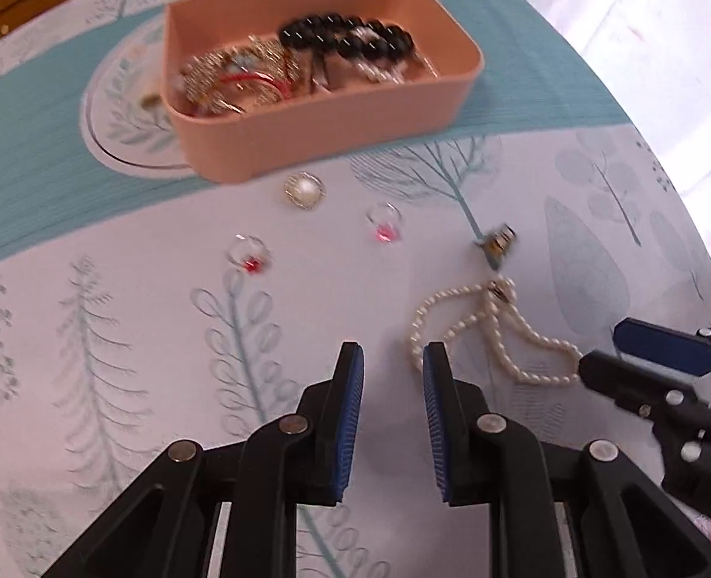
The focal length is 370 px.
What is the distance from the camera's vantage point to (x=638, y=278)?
191 mm

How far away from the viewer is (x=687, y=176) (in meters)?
0.286

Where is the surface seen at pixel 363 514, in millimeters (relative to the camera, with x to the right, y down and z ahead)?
(1, 99, 143)

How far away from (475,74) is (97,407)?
0.256m

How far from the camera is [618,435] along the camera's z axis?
16.0 centimetres

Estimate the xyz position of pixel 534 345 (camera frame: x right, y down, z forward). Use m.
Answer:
(0.089, 0.030, 0.173)

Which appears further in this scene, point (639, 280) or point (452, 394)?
point (639, 280)

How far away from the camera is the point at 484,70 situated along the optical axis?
23.1 cm

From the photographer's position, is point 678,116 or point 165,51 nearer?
point 165,51

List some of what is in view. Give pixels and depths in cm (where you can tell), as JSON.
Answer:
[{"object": "pink tray", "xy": [343, 137], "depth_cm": 18.1}, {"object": "tree-print cloth", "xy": [100, 355], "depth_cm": 15.1}, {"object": "pearl necklace", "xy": [489, 337]}, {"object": "pearl brooch", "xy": [303, 189], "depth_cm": 18.1}]

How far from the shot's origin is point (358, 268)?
17.7 cm

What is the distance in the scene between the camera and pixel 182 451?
0.234 ft

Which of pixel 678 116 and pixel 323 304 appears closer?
pixel 323 304

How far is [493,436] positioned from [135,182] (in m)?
0.208

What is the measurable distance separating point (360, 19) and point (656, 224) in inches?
10.46

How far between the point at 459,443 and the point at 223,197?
16.0cm

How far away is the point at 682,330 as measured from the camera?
18.3 cm

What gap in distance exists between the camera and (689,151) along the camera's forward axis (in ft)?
0.878
